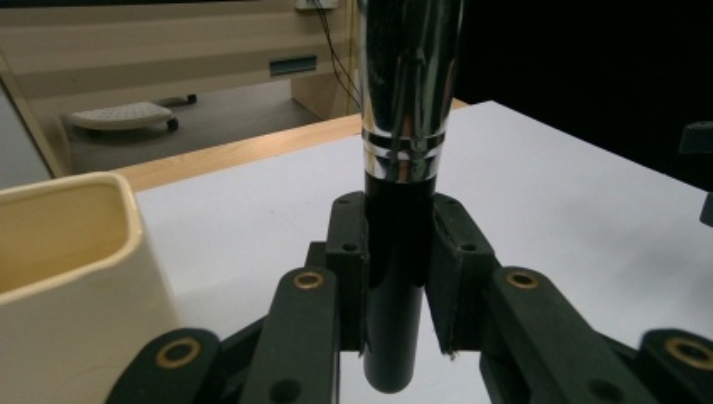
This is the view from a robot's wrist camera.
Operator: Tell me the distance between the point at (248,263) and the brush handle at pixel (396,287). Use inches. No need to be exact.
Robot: 9in
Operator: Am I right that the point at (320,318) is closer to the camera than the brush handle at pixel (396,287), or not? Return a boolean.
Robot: true
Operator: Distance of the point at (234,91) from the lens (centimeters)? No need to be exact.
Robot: That's 217cm.
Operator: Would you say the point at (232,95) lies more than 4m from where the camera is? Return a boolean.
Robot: false
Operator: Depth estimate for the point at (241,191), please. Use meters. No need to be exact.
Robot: It's about 0.38m away.
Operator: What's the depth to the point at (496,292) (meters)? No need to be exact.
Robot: Roughly 0.07m.
